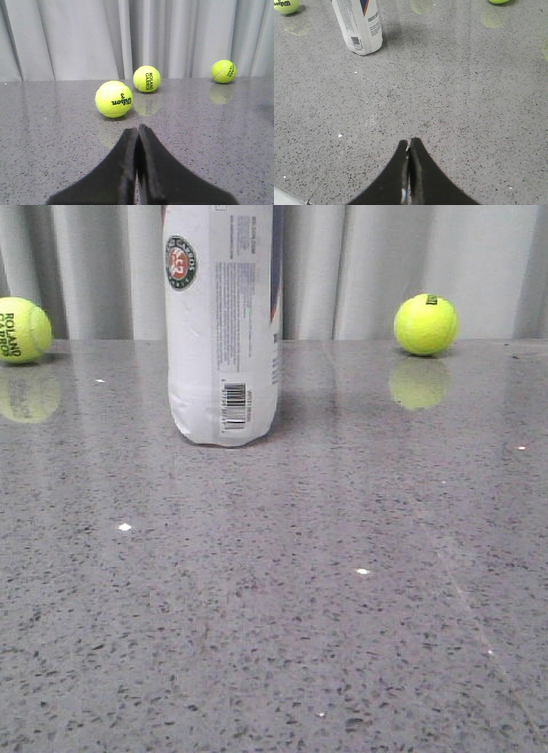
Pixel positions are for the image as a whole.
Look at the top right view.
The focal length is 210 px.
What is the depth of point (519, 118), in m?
0.284
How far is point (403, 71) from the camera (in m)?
0.371
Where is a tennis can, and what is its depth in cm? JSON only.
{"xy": [359, 25], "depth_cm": 36.3}
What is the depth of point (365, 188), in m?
0.240
